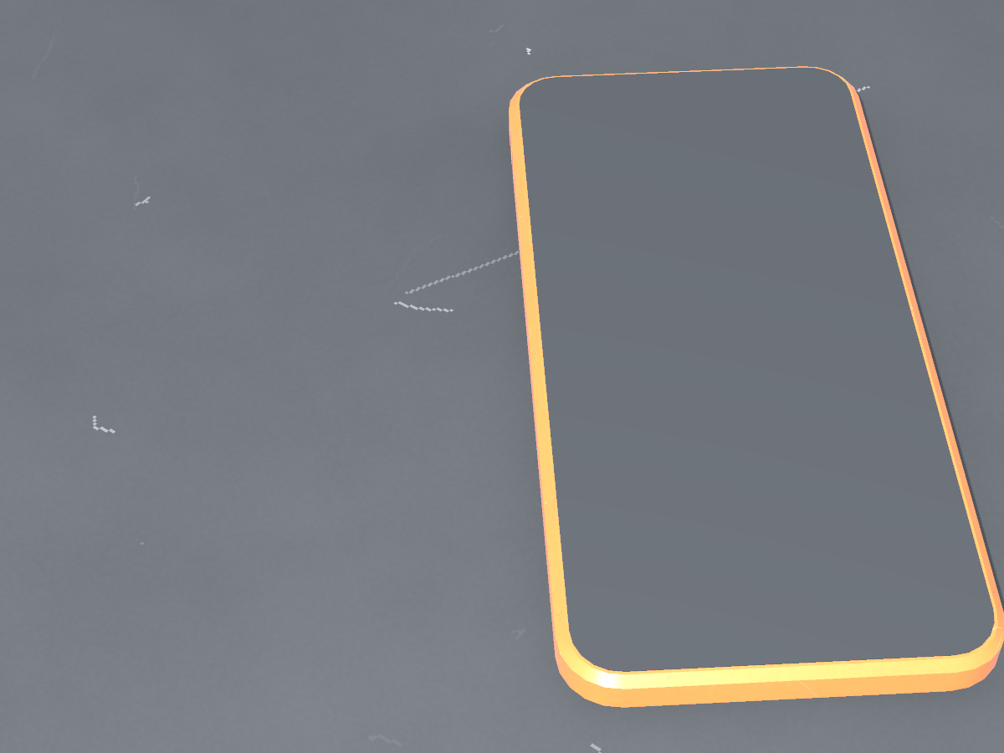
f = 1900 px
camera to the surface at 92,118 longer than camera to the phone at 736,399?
Yes
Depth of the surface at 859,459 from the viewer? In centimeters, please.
About 30.5 centimeters
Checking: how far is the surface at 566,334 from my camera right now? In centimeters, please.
About 32.4 centimeters
